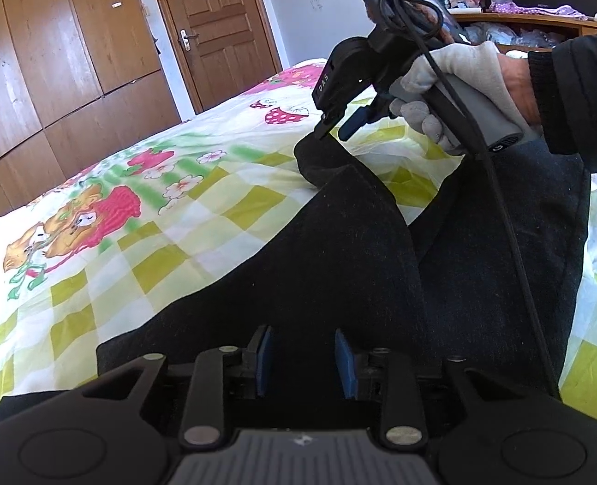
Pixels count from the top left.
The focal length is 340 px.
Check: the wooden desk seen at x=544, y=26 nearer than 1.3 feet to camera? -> No
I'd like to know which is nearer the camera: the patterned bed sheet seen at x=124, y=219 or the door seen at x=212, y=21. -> That's the patterned bed sheet.
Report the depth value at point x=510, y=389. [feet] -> About 0.2 feet.
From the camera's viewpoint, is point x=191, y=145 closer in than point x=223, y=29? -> Yes
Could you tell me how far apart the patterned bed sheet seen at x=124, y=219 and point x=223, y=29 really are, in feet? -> I'd say 9.1 feet.
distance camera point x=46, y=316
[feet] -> Its depth is about 1.0 feet.
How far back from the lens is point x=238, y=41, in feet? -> Somewhere near 8.7 feet.
